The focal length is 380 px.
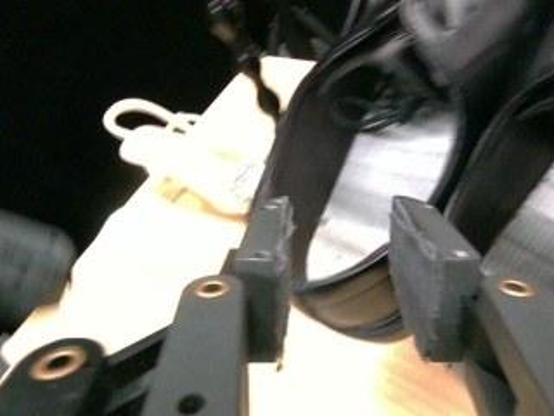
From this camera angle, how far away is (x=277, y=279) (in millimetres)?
76

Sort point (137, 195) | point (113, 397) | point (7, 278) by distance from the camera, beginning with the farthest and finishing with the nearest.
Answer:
point (137, 195), point (7, 278), point (113, 397)

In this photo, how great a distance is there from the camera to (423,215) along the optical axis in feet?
0.296

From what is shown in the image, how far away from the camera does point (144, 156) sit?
0.445 metres

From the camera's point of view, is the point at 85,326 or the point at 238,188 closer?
the point at 238,188

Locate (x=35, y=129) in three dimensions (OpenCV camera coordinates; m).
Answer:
(-0.565, -0.186, 0.935)

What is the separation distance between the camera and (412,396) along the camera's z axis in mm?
262

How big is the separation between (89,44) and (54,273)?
0.958 m

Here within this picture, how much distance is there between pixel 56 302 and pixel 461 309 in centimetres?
14.8

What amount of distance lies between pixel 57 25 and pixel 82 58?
0.079 meters

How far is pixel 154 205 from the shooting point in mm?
491

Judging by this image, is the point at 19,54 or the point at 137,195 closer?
the point at 137,195

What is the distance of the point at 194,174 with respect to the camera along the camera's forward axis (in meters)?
0.437

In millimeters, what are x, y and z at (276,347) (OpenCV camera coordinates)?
(0, 29, 79)

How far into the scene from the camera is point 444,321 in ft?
0.241

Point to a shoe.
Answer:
[360, 260]

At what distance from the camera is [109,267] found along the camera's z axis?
1.514 ft
